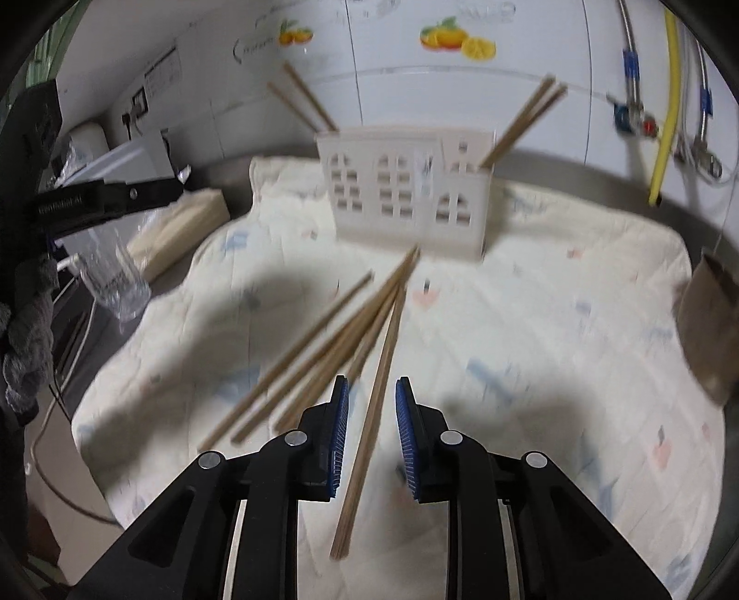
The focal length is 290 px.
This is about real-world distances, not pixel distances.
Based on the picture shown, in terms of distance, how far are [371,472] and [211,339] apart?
205 millimetres

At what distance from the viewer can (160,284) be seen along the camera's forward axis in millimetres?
377

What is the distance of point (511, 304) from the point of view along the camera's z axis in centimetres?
24.9

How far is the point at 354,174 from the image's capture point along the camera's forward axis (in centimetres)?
28.3

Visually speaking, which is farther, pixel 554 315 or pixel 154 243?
pixel 154 243

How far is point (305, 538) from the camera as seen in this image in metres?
0.128

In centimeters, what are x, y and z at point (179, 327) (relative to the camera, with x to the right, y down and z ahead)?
(-22.0, 1.6, 27.6)

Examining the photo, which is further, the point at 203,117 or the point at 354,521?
the point at 203,117

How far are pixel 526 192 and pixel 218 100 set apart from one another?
1.891 ft

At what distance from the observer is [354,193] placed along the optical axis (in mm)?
302

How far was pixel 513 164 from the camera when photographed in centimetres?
29.9

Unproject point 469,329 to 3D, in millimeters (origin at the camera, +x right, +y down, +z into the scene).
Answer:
(87, 13, 234)

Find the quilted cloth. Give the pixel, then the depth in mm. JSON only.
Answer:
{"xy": [554, 323], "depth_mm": 225}

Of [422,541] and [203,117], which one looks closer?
[422,541]

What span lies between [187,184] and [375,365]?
0.658 metres

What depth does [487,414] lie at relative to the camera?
176mm

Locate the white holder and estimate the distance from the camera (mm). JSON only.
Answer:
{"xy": [407, 194], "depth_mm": 274}

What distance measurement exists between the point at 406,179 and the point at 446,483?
267 mm

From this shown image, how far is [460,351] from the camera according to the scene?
8.60 inches
